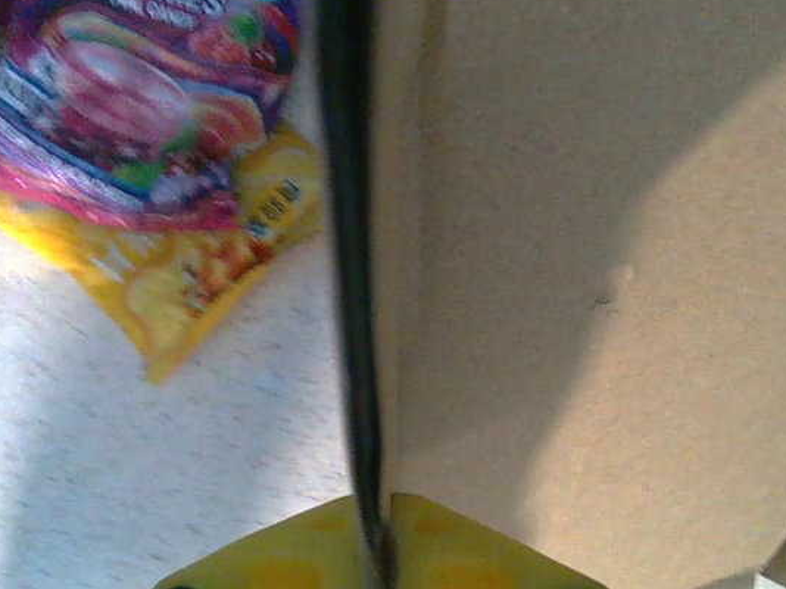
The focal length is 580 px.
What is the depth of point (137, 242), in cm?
25.9
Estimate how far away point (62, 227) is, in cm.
25.4
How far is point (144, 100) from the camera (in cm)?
23.1
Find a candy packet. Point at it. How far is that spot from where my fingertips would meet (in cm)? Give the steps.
Where the fingertips would meet: pixel (378, 529), depth ≈ 9.3 cm
Candy packet: pixel (137, 77), depth ≈ 23.0 cm
Ahead = object depth - fingertip depth = 23.0 - 9.3 = 13.7 cm
Right of the fingertips ≈ -9.5 cm
Down from the fingertips ≈ -13.2 cm
Straight-line distance = sqrt(ahead^2 + right^2 + down^2) = sqrt(13.7^2 + (-9.5)^2 + (-13.2)^2) = 21.3 cm
